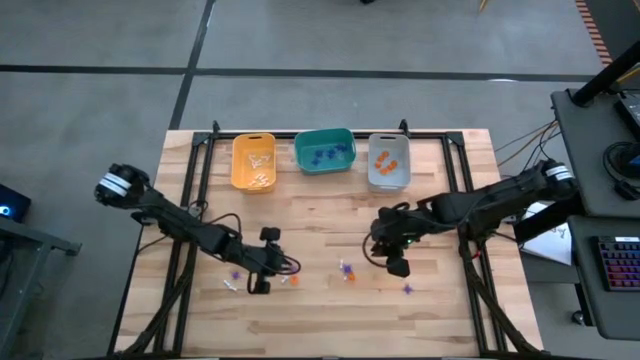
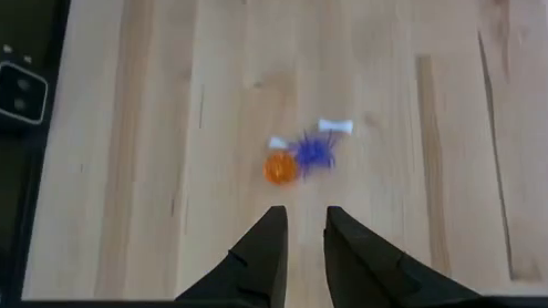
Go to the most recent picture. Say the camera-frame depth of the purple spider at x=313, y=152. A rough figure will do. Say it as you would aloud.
Twenty-six centimetres.
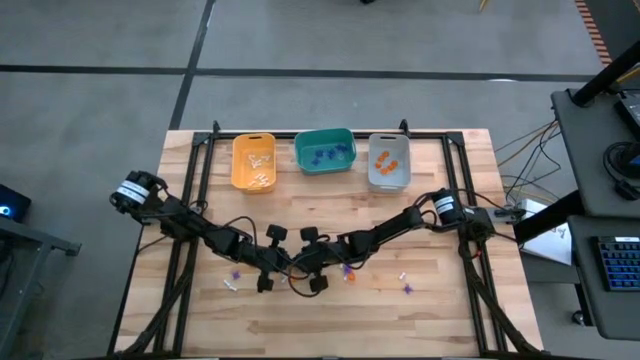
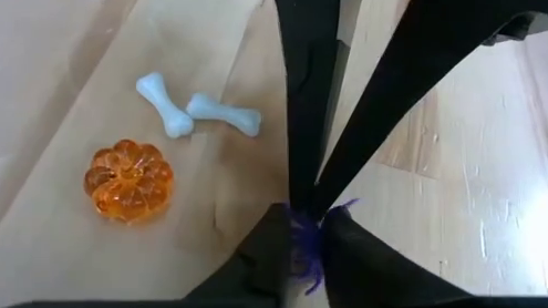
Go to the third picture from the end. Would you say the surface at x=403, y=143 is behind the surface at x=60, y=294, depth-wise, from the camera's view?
No.
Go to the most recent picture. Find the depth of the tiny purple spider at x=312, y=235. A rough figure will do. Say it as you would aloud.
Ten centimetres.
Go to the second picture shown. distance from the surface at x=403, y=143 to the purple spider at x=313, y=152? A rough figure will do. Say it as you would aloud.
Six centimetres.
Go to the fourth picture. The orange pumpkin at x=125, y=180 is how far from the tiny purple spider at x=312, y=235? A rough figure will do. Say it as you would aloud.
Five centimetres.
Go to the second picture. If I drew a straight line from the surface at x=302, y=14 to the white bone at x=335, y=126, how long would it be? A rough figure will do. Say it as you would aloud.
Ten centimetres.
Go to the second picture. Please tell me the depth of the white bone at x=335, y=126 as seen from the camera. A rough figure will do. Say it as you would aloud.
Twenty-six centimetres.
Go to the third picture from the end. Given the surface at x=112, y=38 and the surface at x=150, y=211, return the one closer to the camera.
The surface at x=150, y=211.
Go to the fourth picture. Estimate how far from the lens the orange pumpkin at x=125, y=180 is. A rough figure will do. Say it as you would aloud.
Nine centimetres.
